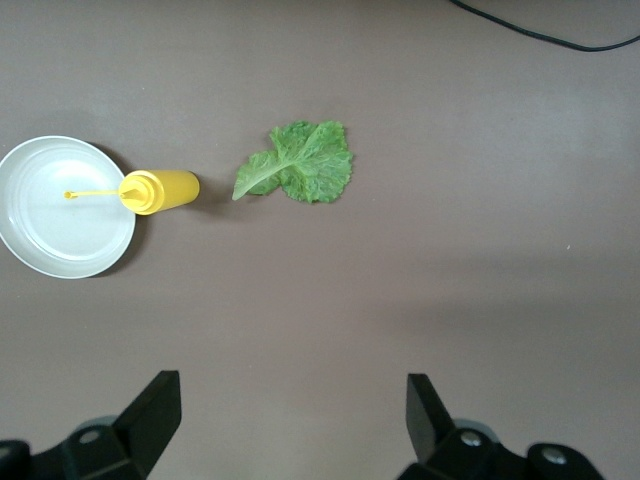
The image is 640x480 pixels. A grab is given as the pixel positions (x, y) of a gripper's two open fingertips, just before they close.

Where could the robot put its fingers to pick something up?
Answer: [[145, 162], [154, 222]]

